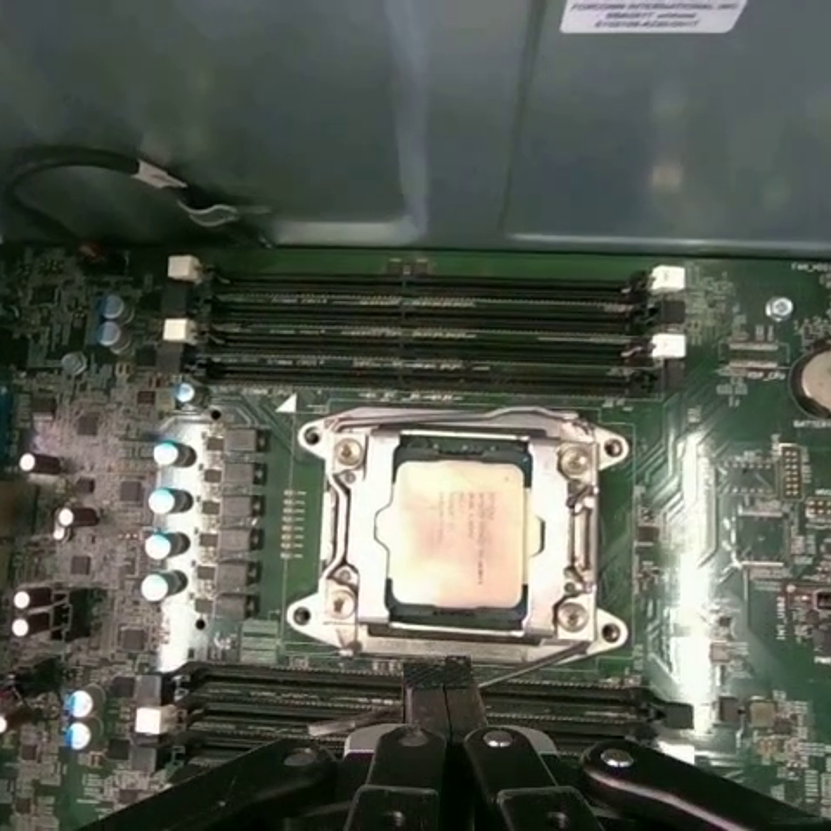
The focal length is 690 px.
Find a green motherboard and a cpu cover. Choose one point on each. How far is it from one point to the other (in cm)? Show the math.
Green motherboard: pixel (752, 521), depth ≈ 20.9 cm
Cpu cover: pixel (566, 528), depth ≈ 20.5 cm
Difference across the image ≈ 5.8 cm
Depth difference = 20.9 - 20.5 = 0.4 cm
Distance = √(difference across the image² + depth difference²) = √(5.8² + 0.4²) = 5.8 cm
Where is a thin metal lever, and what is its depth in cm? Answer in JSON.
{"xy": [542, 658], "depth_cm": 20.5}
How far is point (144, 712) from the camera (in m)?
0.19
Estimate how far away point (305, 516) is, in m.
0.21
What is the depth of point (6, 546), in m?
0.21
